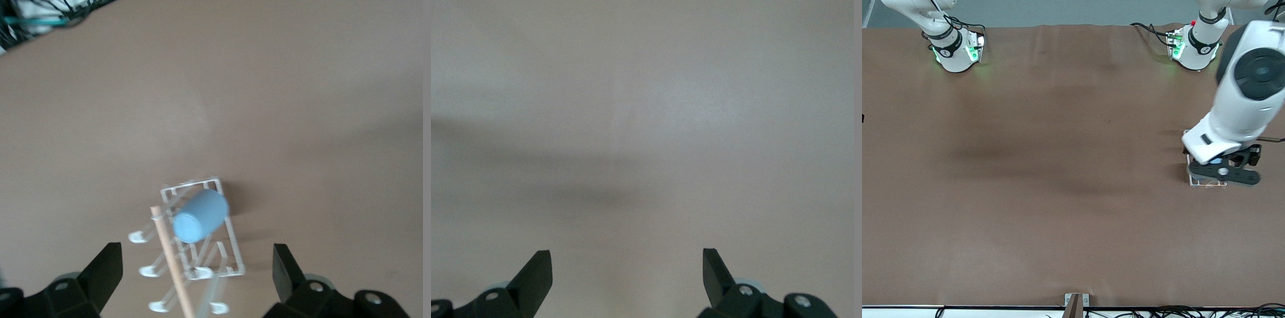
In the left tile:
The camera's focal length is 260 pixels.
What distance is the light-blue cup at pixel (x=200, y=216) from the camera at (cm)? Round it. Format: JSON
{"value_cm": 41}

